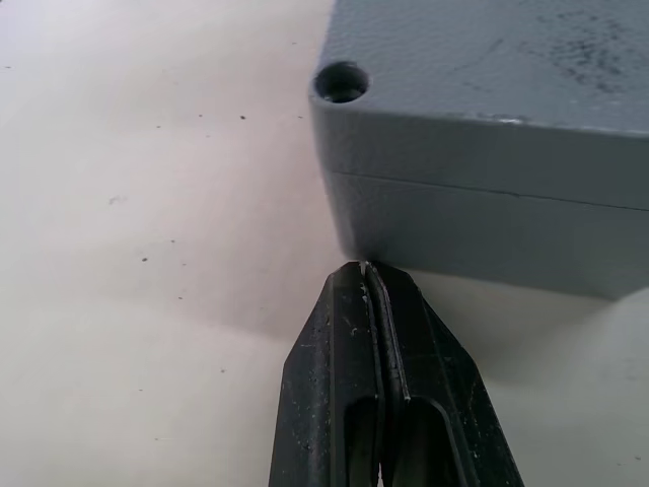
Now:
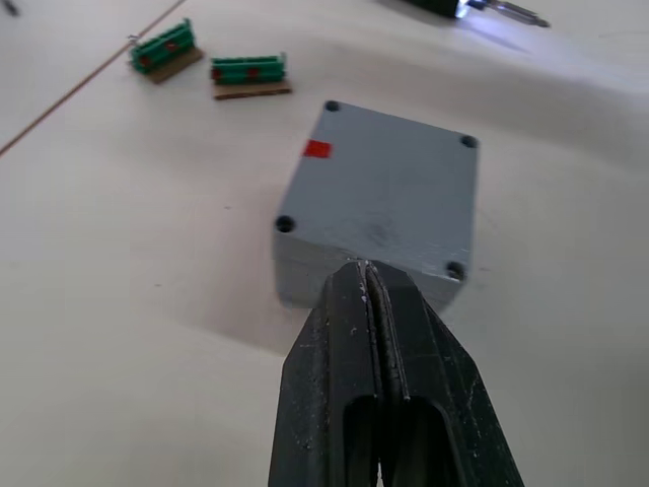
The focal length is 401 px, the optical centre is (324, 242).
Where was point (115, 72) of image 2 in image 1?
out of view
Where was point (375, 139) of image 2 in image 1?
out of view
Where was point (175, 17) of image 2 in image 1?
out of view
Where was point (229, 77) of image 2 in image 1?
out of view
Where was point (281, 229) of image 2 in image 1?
[334, 99]
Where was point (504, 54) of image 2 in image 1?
out of view
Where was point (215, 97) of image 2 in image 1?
out of view
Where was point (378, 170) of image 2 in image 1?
out of view
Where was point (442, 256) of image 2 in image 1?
out of view
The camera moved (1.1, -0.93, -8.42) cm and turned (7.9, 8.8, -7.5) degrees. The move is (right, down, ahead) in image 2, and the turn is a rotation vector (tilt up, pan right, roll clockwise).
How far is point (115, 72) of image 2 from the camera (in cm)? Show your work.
Match in image 1: out of view, so can't triangulate
Estimated depth ≈ 26.8 cm
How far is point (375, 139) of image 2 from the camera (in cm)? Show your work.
Match in image 1: out of view, so can't triangulate
Estimated depth ≈ 17.3 cm
